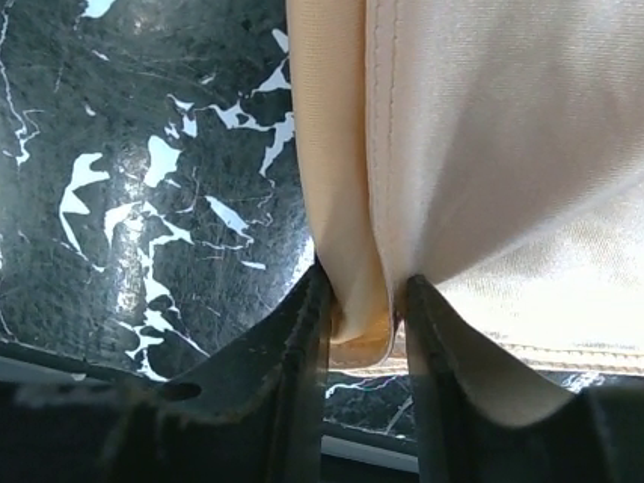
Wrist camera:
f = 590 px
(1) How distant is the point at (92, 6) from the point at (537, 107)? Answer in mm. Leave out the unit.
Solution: 85
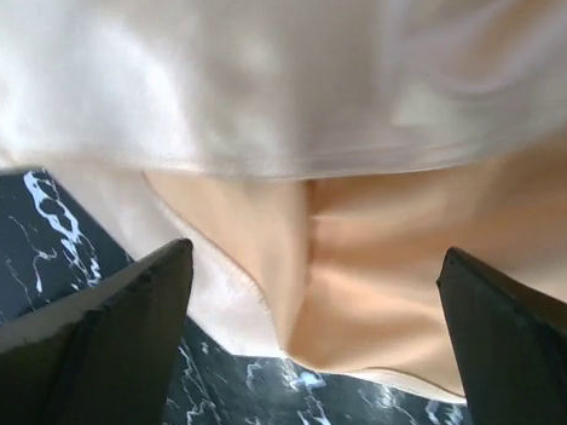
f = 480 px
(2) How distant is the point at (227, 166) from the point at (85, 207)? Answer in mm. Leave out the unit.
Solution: 110
